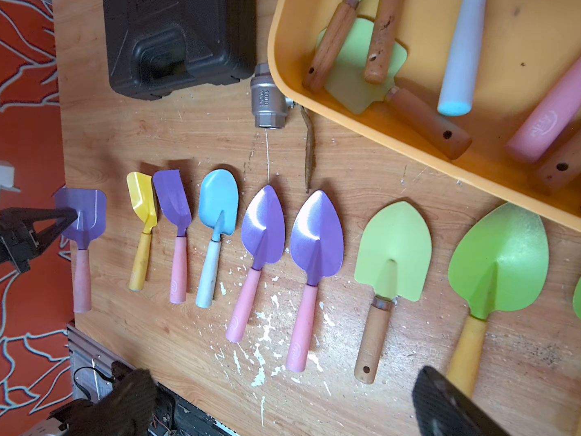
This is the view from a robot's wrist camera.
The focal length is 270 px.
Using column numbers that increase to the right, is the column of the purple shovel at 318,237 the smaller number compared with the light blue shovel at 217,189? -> no
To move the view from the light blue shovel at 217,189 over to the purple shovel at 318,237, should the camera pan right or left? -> right
